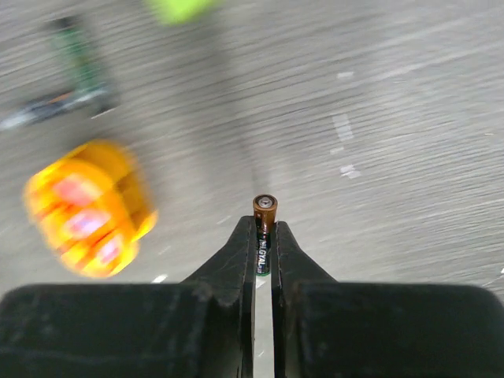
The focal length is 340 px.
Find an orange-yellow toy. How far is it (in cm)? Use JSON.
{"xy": [92, 213], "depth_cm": 16.4}
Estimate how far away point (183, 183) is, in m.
0.19
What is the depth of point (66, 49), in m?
0.16
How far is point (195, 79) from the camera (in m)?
0.17
